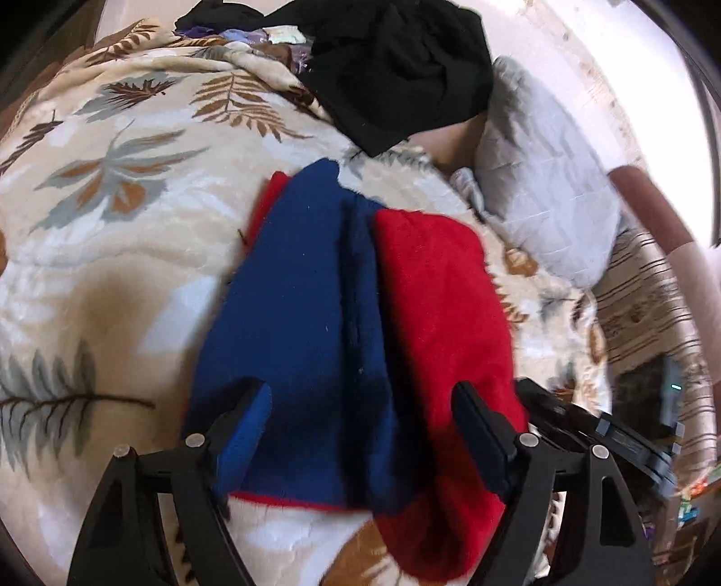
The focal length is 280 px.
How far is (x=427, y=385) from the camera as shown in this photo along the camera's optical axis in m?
0.131

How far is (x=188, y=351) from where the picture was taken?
124mm

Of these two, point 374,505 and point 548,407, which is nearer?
point 374,505

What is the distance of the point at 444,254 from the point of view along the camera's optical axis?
189 millimetres

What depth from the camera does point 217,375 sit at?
0.109 metres

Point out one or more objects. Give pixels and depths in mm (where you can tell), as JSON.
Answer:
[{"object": "leaf-print blanket", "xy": [113, 252]}, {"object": "red-and-blue garment", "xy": [325, 315], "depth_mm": 152}]

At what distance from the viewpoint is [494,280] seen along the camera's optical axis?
35.8 cm

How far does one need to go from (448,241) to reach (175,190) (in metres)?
0.206

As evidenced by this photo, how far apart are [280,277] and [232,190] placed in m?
0.096

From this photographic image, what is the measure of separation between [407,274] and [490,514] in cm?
13.9

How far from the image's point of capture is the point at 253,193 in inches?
7.62

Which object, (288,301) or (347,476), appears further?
(288,301)

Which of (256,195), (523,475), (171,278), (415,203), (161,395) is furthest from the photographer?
(415,203)

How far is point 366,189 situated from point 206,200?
18.3 centimetres

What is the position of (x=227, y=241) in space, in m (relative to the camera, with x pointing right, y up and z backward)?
(-0.086, 0.045, -0.162)

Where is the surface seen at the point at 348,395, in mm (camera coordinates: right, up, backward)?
(-6, -44, -140)

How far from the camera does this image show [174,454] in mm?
60

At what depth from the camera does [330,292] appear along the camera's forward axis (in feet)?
0.530
